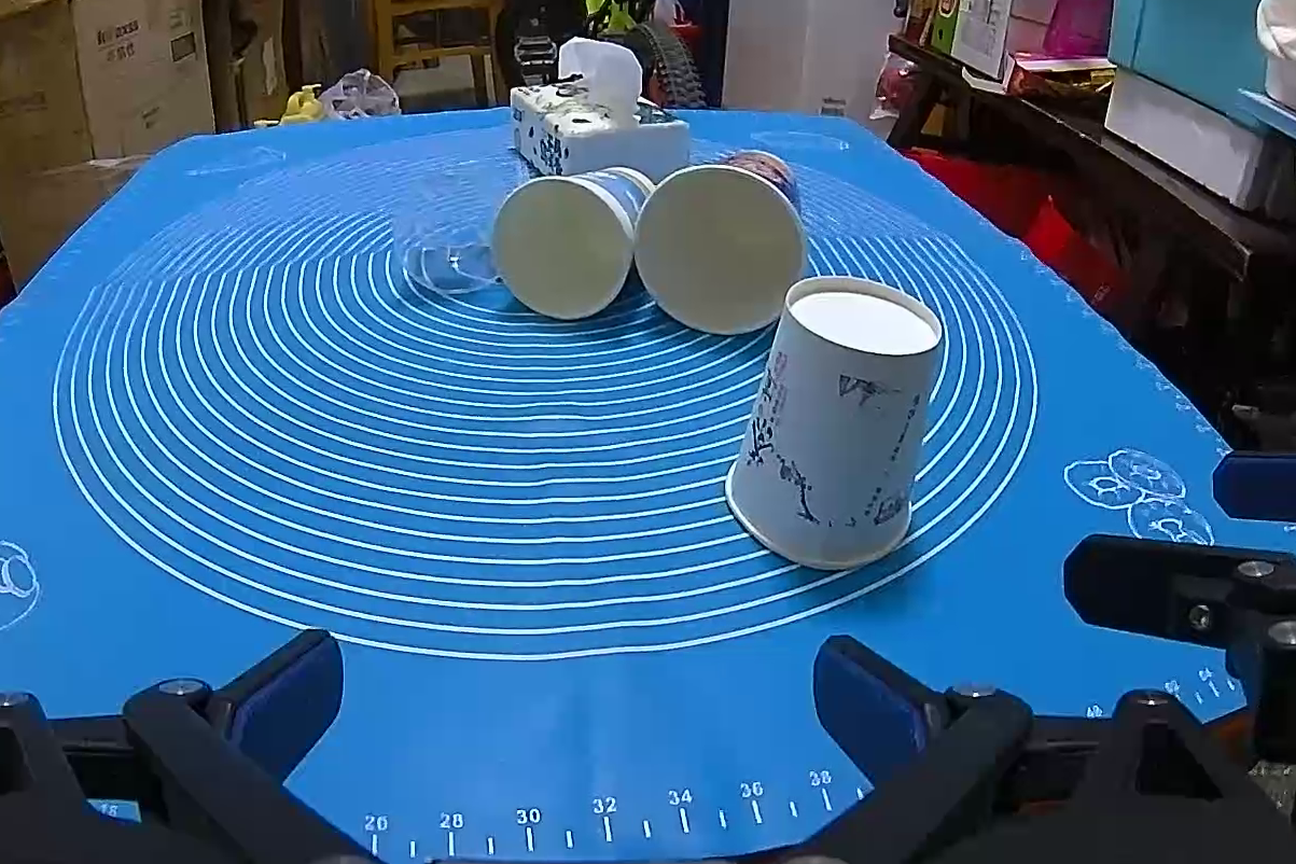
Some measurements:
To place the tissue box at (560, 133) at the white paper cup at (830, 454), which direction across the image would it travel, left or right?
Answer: Right.
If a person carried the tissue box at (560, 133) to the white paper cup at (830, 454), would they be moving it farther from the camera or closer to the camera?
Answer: Closer.
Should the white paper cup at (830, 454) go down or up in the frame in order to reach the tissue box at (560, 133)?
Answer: Up.
